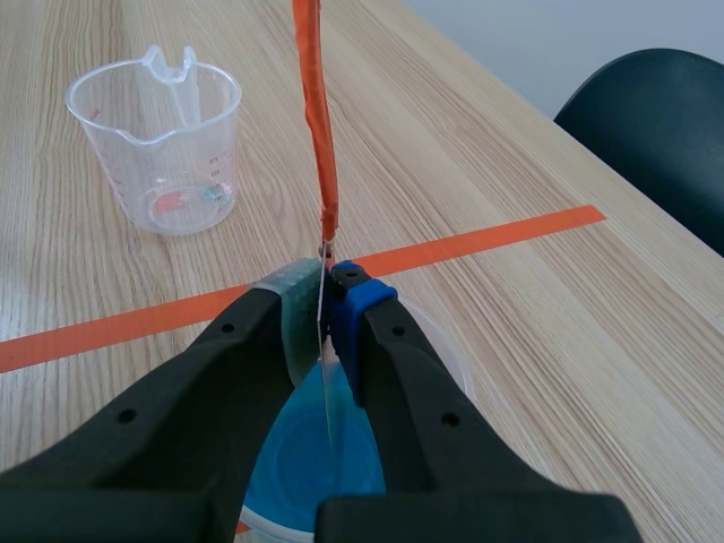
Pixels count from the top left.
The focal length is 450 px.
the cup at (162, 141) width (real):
9.0 centimeters
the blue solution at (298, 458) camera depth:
20.6 centimeters
